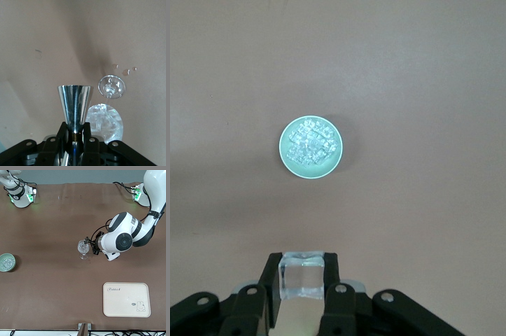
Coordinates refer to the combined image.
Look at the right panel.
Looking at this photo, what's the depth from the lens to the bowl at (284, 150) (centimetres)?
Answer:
It's 58.1 cm away.
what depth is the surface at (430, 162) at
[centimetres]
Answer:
Close to 63.5 cm.
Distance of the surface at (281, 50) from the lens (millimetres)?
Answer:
Roughly 577 mm.
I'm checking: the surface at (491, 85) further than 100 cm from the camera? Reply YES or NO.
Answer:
NO
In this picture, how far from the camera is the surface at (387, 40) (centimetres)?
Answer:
I'd say 57.9 cm.
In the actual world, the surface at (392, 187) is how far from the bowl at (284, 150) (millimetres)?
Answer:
Straight line: 263 mm.
